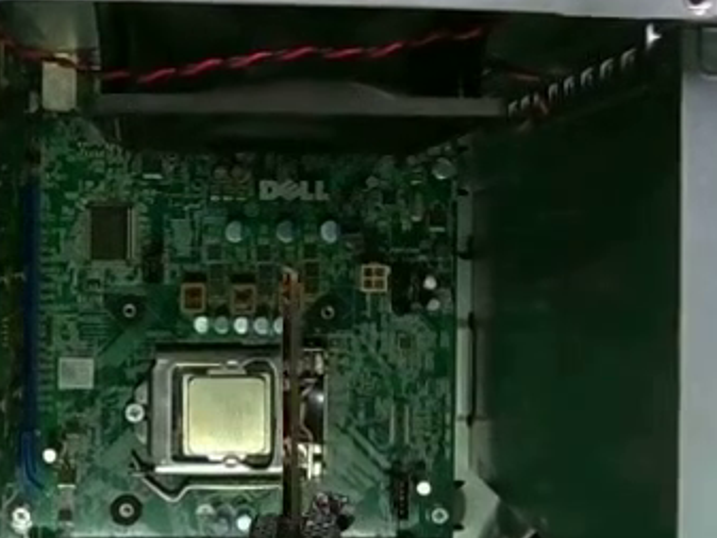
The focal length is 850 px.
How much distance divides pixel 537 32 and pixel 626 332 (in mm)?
77

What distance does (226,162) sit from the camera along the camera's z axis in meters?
0.316

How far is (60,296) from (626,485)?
0.660 ft

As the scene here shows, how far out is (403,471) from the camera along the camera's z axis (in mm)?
332

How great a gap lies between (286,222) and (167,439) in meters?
0.092

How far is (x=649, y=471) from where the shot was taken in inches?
8.20

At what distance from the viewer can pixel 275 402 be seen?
0.316m

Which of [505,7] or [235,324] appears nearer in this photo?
[505,7]

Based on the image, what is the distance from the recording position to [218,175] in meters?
0.310

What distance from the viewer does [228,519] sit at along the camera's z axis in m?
0.321

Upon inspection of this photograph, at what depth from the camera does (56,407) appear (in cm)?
30.8

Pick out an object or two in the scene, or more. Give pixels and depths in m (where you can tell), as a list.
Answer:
- CPU socket [224, 415]: 0.314 m
- ram [294, 354]

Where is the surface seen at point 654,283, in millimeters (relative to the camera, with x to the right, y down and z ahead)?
(68, 3, 206)

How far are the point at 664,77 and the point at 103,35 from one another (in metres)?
0.126

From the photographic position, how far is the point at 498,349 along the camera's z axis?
31.2 centimetres

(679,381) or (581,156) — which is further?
(581,156)

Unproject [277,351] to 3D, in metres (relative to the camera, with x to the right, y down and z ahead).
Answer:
(-0.031, 0.031, 0.317)

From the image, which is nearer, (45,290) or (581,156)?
(581,156)
